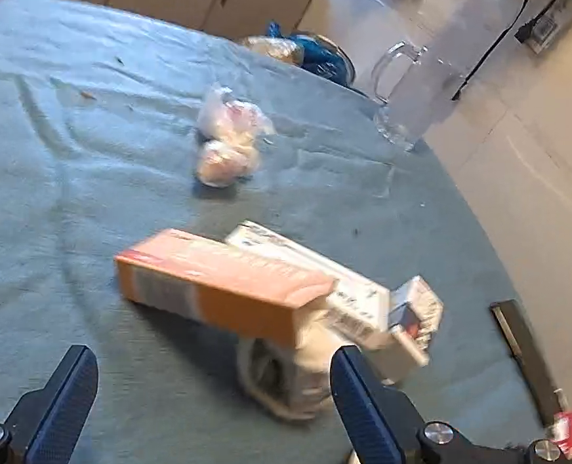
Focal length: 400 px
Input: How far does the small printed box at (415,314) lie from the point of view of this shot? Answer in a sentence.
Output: Along the camera's viewing axis, the small printed box at (415,314) is 27.6 centimetres out.
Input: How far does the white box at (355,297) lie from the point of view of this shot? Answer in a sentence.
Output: Along the camera's viewing axis, the white box at (355,297) is 25.1 centimetres out.
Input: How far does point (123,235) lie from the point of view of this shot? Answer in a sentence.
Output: Along the camera's viewing axis, point (123,235) is 23.0 centimetres out.
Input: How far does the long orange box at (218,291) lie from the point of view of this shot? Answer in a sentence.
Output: Along the camera's viewing axis, the long orange box at (218,291) is 16.4 centimetres out.
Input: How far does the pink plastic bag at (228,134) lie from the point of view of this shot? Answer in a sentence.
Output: Along the camera's viewing axis, the pink plastic bag at (228,134) is 31.3 centimetres out.
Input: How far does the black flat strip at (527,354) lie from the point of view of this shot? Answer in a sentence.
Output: Along the camera's viewing axis, the black flat strip at (527,354) is 40.0 centimetres out.
